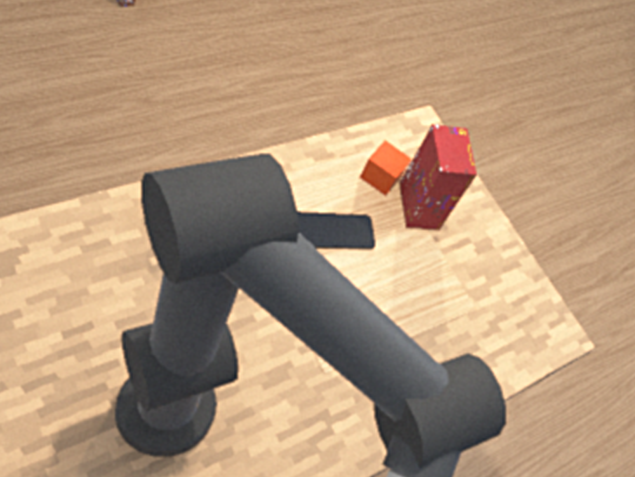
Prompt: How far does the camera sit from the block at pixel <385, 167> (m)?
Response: 1.39

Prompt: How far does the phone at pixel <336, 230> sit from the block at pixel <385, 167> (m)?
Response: 0.14

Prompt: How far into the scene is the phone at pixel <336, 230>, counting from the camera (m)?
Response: 1.36

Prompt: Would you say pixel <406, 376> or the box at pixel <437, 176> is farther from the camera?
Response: box at pixel <437, 176>

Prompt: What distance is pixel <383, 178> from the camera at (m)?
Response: 1.41

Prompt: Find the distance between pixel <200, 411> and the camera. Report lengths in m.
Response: 1.12

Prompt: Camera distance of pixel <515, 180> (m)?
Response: 2.66

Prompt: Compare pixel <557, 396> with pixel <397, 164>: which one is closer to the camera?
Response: pixel <397, 164>

